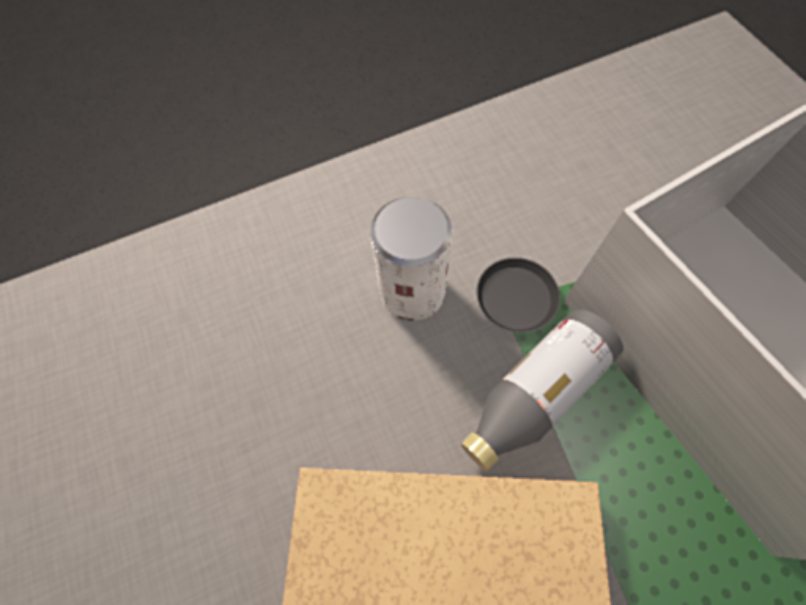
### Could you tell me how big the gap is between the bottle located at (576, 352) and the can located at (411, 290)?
94 mm

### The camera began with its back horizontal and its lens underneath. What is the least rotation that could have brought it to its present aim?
24°

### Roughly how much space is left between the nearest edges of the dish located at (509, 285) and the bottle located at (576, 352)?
12 mm

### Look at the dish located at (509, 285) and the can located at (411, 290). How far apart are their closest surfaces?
31 mm

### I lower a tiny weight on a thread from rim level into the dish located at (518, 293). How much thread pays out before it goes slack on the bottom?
10 mm

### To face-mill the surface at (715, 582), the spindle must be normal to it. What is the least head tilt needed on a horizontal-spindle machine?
90°

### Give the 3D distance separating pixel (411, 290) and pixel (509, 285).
127 mm

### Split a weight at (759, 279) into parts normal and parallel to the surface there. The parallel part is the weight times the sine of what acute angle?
0°

